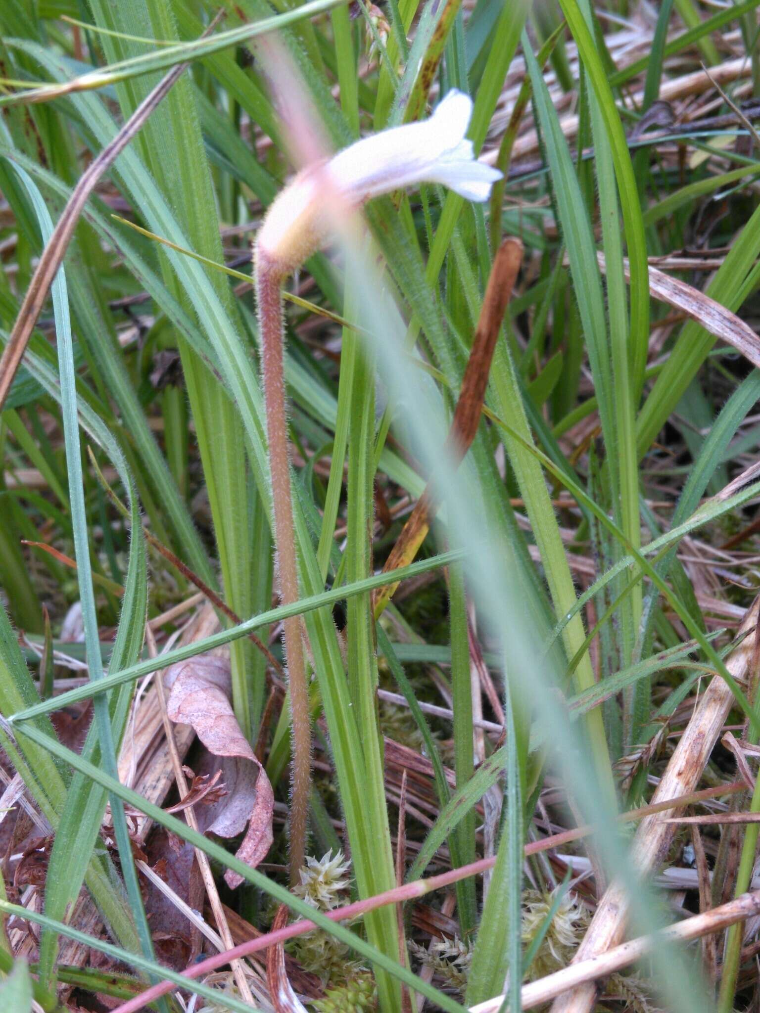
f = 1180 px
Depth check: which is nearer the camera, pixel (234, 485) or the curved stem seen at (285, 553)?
the curved stem seen at (285, 553)
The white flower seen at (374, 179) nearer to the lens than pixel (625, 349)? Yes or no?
yes
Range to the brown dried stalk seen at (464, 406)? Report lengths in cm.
10.1 cm
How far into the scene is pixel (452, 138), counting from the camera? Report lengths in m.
0.092 m
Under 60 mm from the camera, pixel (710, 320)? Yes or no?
no
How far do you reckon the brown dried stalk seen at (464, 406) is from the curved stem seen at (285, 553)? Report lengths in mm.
27 mm
